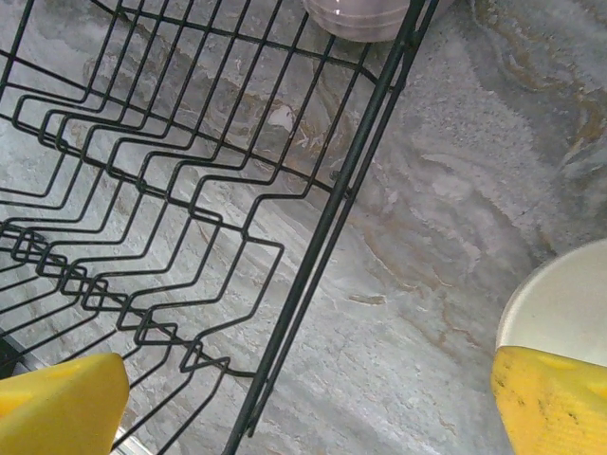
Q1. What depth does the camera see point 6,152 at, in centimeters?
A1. Estimated at 39.0cm.

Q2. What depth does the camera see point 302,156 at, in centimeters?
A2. Estimated at 27.6cm.

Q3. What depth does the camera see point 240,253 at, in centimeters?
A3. Estimated at 28.4cm.

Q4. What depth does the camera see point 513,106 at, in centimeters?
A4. Estimated at 23.0cm.

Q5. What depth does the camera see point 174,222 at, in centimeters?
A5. Estimated at 31.1cm.

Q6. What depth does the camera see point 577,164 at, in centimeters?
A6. Estimated at 21.6cm.

